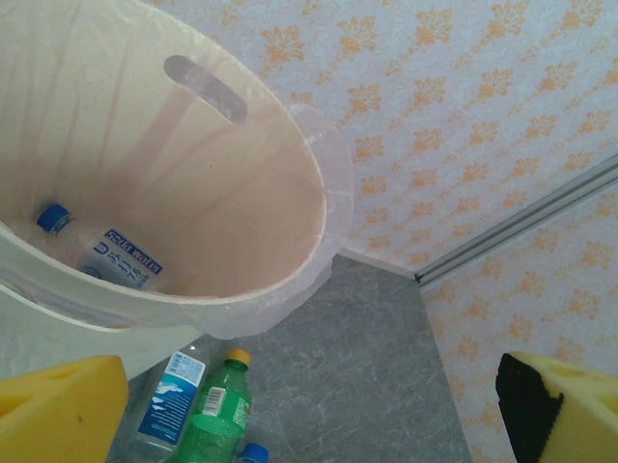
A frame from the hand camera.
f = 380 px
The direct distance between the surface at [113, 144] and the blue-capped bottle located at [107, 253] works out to 12.5 centimetres.
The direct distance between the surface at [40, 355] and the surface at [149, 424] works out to 15.6 centimetres.
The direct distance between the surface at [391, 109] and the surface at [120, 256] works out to 42.1 centimetres.
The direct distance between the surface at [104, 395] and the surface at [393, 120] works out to 56.6 centimetres.
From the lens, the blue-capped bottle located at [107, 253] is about 43.5 centimetres away.
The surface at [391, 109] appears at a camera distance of 56.1 centimetres.
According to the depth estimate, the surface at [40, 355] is 25.3 centimetres from the camera.
